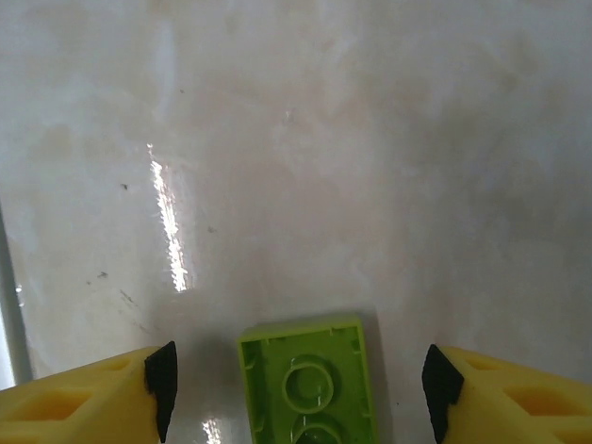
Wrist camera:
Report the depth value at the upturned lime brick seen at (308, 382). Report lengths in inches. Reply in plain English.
The range from the camera to the upturned lime brick seen at (308, 382) is 4.1 in.
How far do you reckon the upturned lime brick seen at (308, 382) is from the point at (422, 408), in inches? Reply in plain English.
From the upturned lime brick seen at (308, 382) to the point at (422, 408) it is 1.3 in.
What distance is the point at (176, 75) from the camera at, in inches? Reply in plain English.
The range from the camera to the point at (176, 75) is 4.2 in.
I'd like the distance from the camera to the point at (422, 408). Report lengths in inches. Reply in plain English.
The point at (422, 408) sits 4.1 in from the camera.
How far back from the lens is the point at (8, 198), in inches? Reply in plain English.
The distance from the camera to the point at (8, 198) is 4.3 in.
